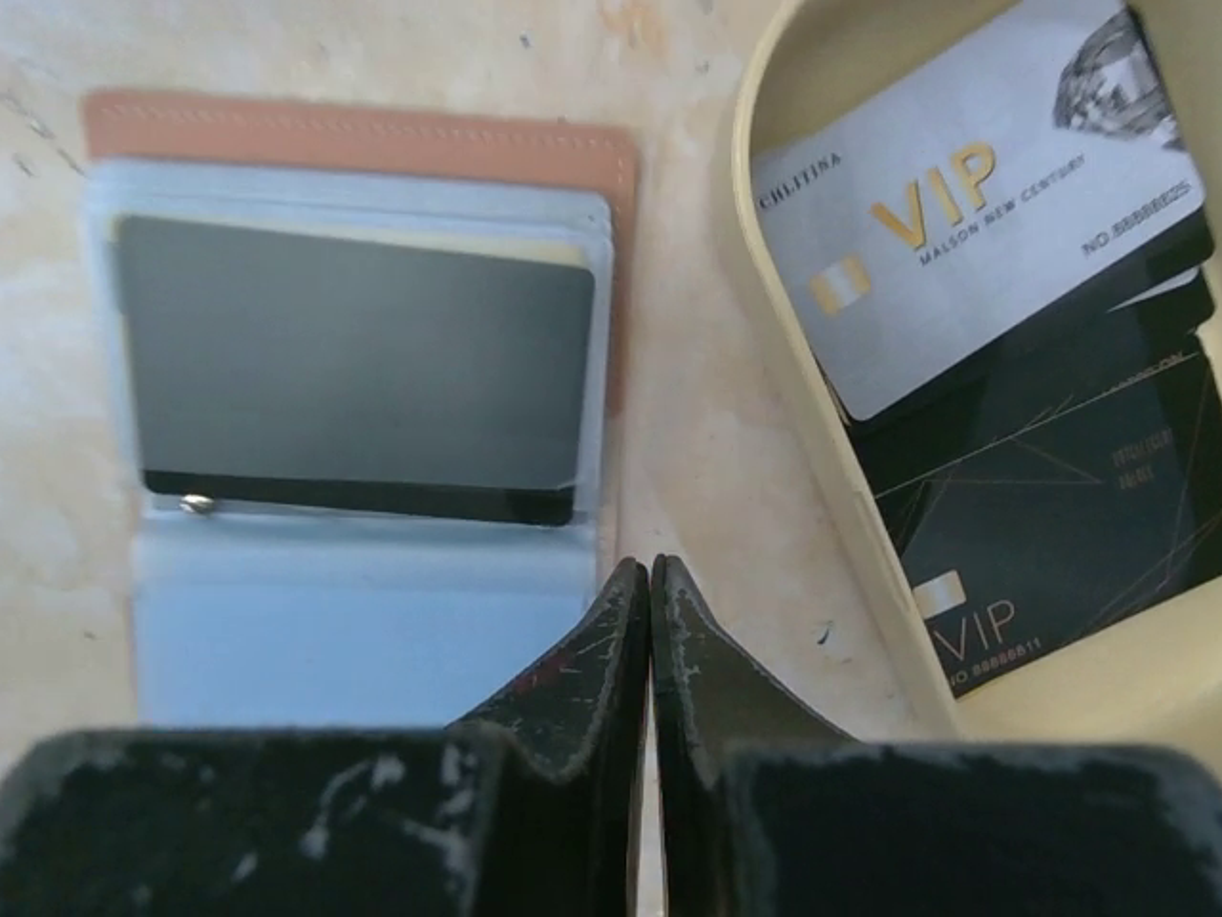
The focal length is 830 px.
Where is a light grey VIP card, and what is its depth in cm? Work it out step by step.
Location: (984, 190)
Edge pixels: (920, 69), (1032, 316)
Size in pixels = √((1032 - 920)² + (316 - 69)²) = 271 px
True size ≈ 5.4 cm
Depth = focal length × true size / size in pixels = 830 × 5.4 / 271 = 16.5 cm
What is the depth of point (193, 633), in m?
0.17
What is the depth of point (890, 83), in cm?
16.0
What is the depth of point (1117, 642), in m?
0.20
